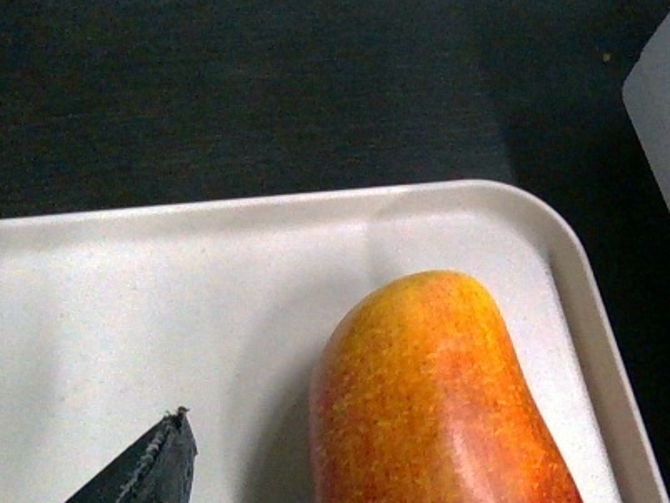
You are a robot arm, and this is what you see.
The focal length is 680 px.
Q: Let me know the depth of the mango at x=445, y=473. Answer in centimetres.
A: roughly 12.5 centimetres
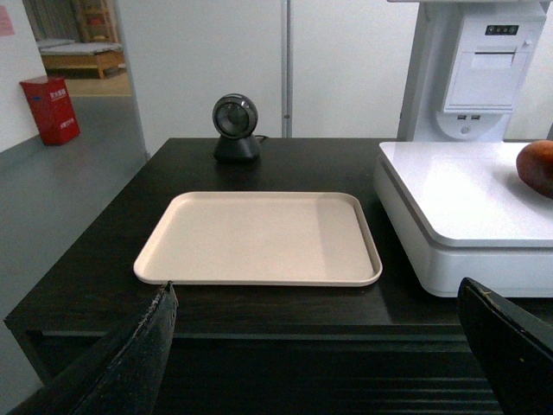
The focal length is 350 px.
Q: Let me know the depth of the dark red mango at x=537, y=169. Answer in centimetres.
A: roughly 40.3 centimetres
